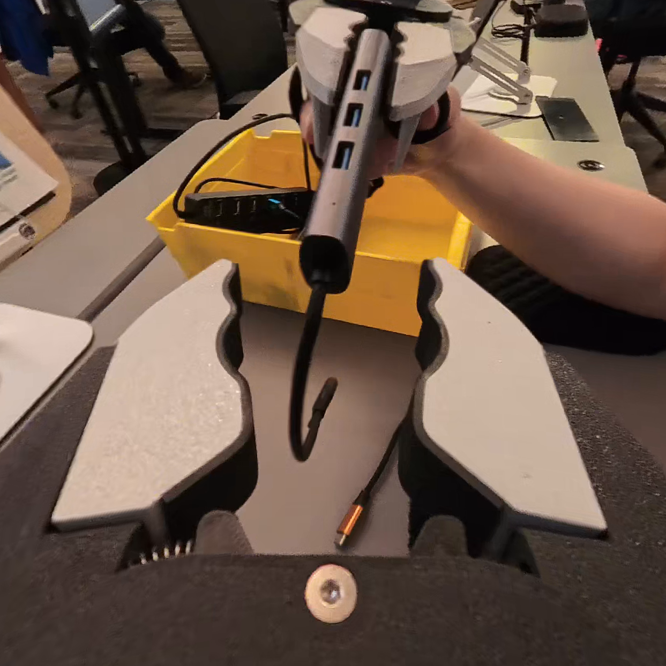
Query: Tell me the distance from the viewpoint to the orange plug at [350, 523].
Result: 30.2 cm
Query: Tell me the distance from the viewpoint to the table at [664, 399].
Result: 35.3 cm
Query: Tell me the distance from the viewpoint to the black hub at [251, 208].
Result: 45.0 cm
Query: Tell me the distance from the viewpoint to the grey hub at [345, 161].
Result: 12.8 cm
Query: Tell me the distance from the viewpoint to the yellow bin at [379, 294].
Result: 37.8 cm
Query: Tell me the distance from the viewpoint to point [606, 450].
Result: 7.3 cm
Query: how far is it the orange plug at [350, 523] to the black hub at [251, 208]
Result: 31.4 cm
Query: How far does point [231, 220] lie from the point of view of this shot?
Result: 43.7 cm
